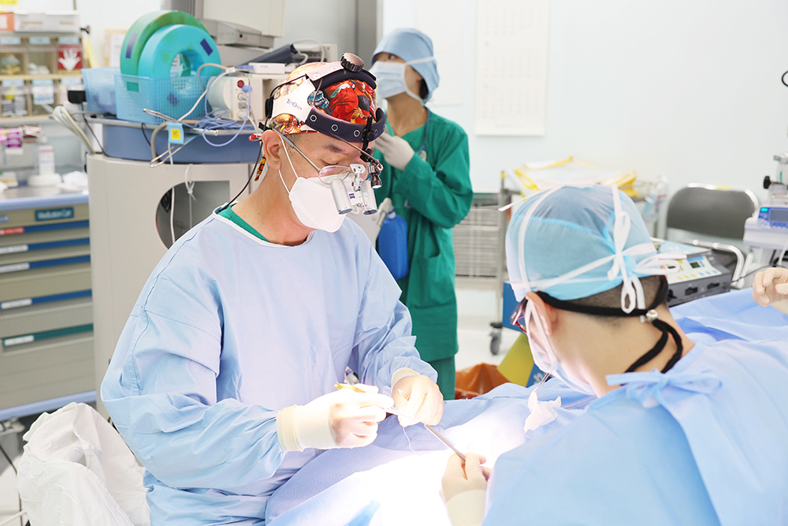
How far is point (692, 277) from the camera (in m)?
2.42
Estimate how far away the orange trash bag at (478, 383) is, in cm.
298.2
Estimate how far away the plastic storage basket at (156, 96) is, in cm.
192.2
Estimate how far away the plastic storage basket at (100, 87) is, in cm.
215.4
